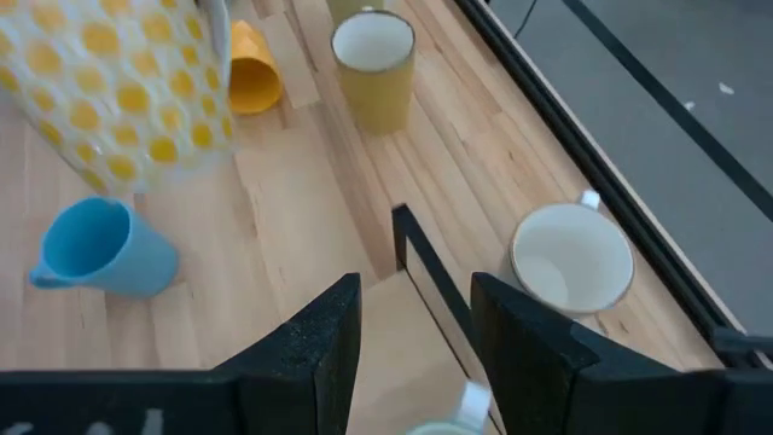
(1) If a tool sits on the right side of the handle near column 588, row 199 in the camera's view and pushes it sideways, will the handle move away from the gripper?
Solution: no
(2) In photo terms, if a rope tied to the handle is pulled rightwards, does the handle move toward the centre or away from the centre?
Solution: away from the centre
(3) Suppose the cream mug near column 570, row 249 moved straight down the image without any sideways drift. Would it end up in the left half of the frame?
Solution: no
(4) Want the cream mug farther from the image centre? Push it from which side, right or left?
Solution: left
